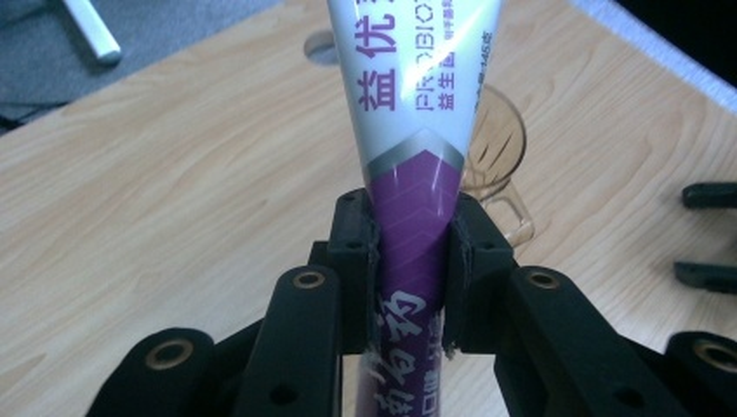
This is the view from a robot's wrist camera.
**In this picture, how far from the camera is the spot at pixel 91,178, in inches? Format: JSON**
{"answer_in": 12.0}

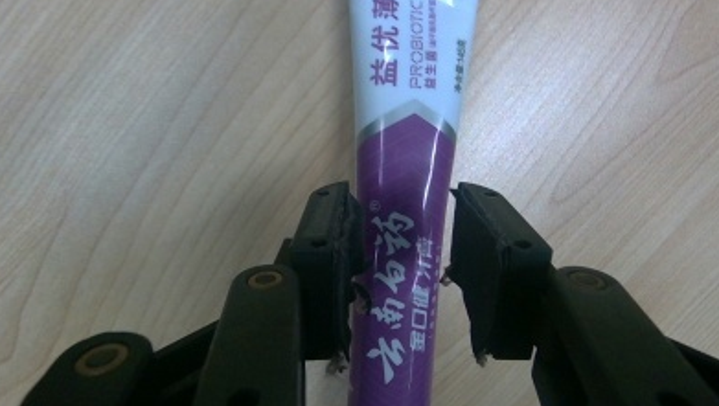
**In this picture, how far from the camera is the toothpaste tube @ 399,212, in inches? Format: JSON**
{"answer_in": 4.9}

